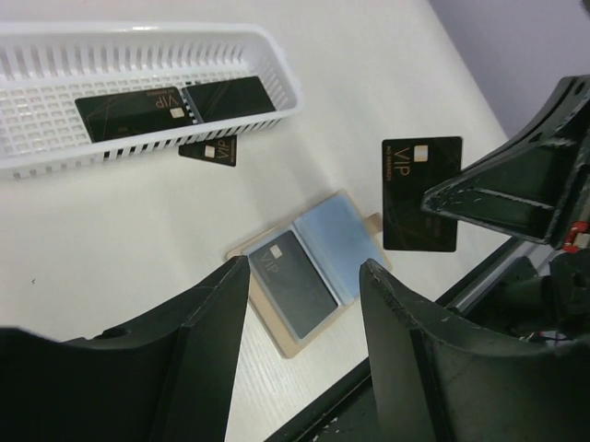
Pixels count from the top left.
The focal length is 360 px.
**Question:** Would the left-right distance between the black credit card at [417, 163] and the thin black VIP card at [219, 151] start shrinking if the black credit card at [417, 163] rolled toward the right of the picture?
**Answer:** no

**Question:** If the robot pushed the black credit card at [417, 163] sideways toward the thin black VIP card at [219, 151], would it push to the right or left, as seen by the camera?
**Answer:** left

